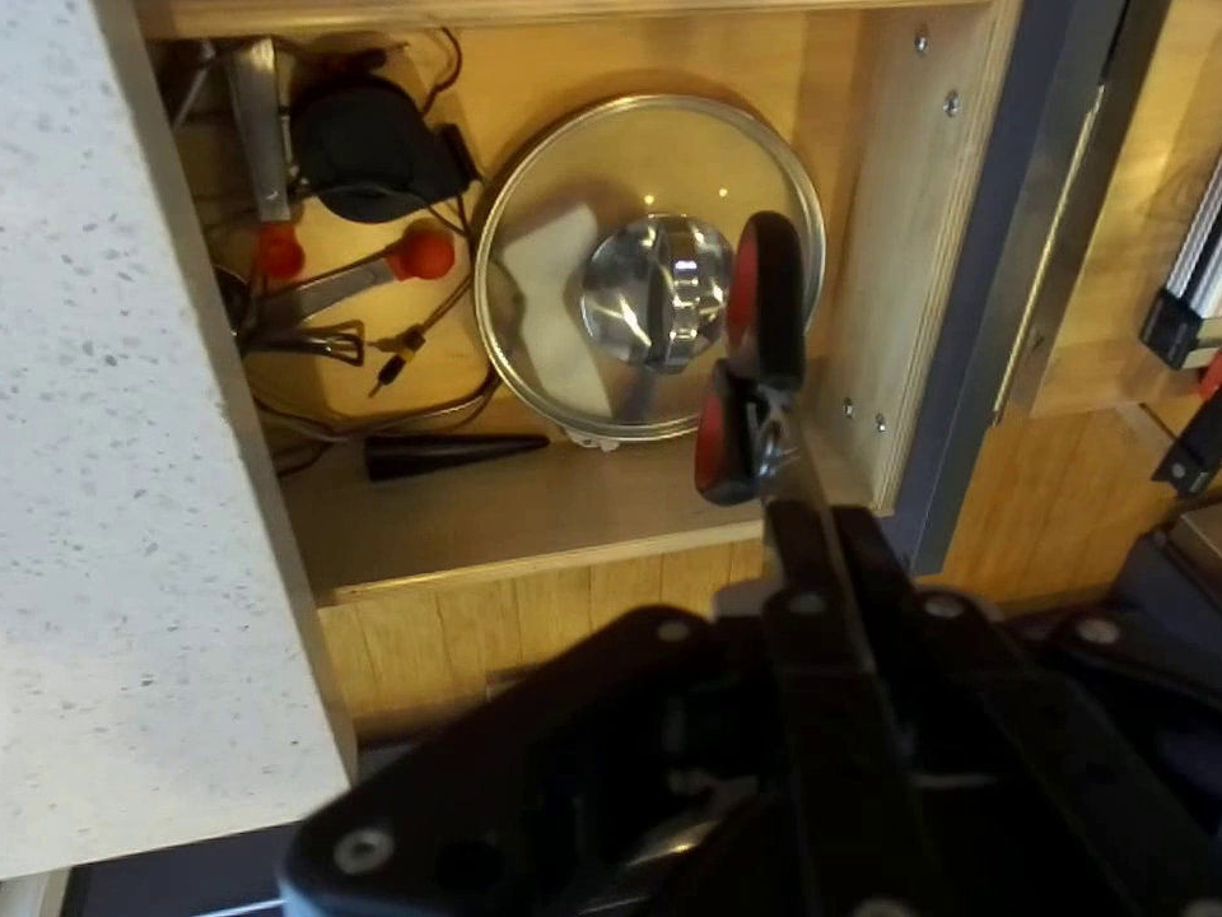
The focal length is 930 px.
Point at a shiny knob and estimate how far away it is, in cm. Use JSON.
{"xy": [644, 294], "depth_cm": 43.2}
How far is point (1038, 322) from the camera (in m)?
0.583
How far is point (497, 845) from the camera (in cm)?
8.7
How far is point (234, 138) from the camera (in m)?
0.378
